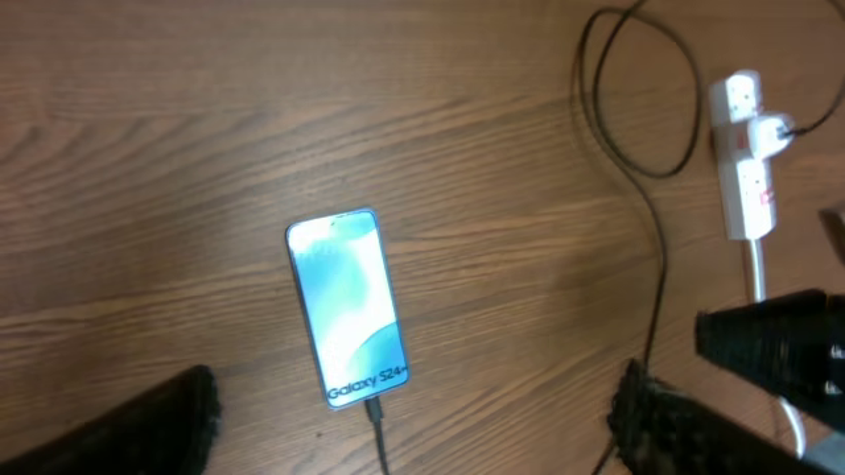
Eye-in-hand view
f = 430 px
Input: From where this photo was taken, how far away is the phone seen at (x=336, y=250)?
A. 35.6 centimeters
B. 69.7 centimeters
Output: A
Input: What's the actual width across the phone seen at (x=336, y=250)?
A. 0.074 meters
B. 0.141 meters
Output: A
